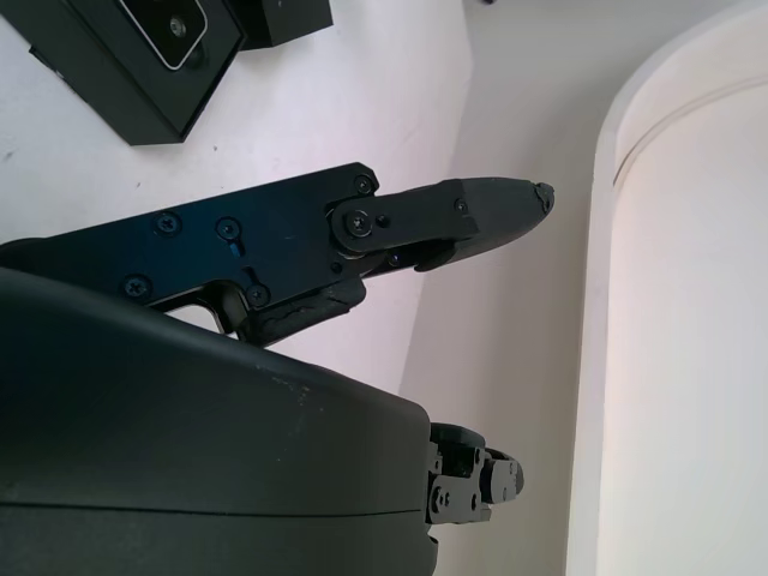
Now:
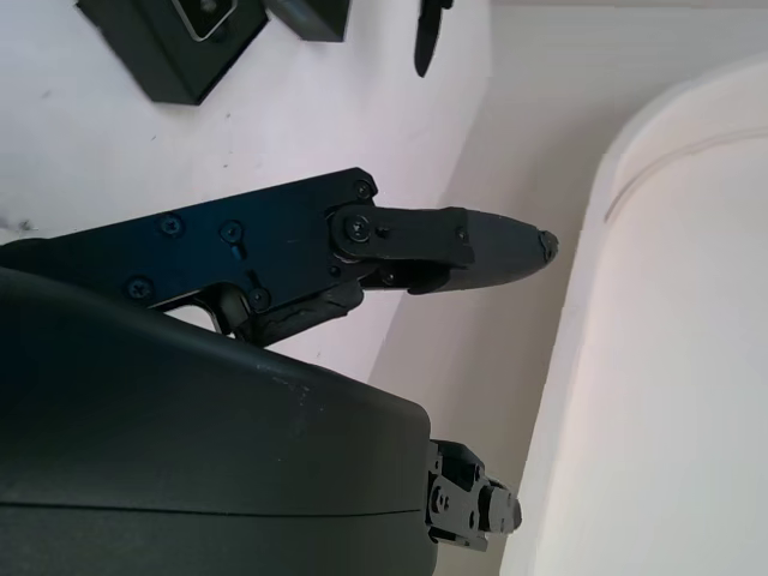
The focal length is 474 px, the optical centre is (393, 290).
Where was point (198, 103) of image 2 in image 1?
[182, 140]
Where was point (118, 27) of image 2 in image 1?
[80, 68]
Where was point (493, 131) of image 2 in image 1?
[482, 117]
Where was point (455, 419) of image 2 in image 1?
[488, 417]
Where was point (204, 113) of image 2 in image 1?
[189, 149]
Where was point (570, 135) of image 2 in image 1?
[561, 109]
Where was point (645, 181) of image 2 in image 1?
[646, 146]
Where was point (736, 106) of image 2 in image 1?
[731, 54]
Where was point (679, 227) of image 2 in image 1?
[689, 187]
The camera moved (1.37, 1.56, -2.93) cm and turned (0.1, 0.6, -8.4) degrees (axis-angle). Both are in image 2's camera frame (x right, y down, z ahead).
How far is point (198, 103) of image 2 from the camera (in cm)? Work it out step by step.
Same point in image 1: (182, 140)
Lens distortion: small
Without the rotation = (182, 140) rotated by (-0.1, -0.6, 8.4) degrees = (200, 111)
Shift in y = 111 - 103 = 8 px, too small to triangulate
Depth ~ 26.6 cm
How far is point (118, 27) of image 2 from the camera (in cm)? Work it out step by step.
Same point in image 1: (80, 68)
Lens distortion: small
Without the rotation = (80, 68) rotated by (-0.1, -0.6, 8.4) degrees = (109, 24)
Shift in x = 109 - 118 = -9 px, too small to triangulate
Depth ~ 23.5 cm
